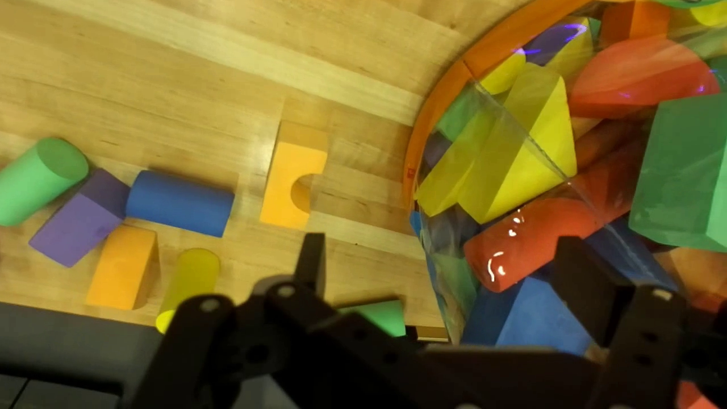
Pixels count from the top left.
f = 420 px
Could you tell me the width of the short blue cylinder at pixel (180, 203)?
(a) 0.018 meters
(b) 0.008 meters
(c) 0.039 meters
c

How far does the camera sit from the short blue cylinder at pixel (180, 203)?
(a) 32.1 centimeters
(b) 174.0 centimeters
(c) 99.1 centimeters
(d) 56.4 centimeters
a

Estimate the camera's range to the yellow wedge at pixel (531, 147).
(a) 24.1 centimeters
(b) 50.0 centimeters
a

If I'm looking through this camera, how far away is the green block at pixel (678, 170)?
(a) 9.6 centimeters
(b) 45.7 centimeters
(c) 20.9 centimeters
c

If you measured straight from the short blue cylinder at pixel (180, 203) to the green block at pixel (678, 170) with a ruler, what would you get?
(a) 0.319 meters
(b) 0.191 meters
a

